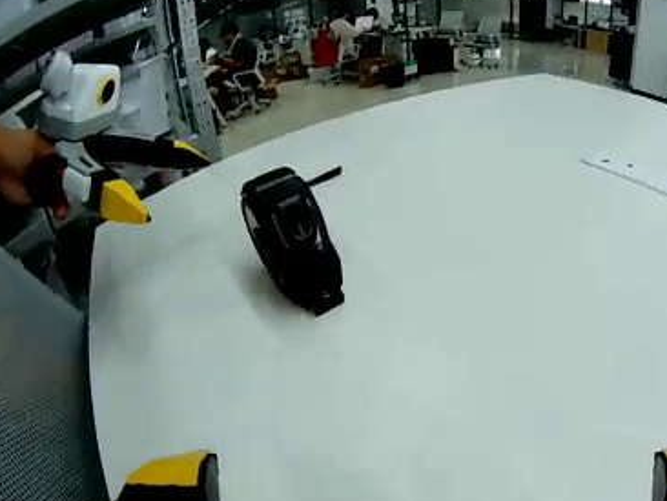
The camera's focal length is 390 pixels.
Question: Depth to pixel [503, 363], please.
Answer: Looking through the camera, pixel [503, 363] is about 201 millimetres away.

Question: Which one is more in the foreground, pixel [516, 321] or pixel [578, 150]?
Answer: From the camera's viewpoint, the closer of pixel [516, 321] and pixel [578, 150] is pixel [516, 321].

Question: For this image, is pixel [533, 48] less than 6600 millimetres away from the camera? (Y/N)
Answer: Y

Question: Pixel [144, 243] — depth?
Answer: Relative to the camera, pixel [144, 243] sits at a depth of 444 millimetres.

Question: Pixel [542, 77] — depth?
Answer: The depth of pixel [542, 77] is 910 millimetres.

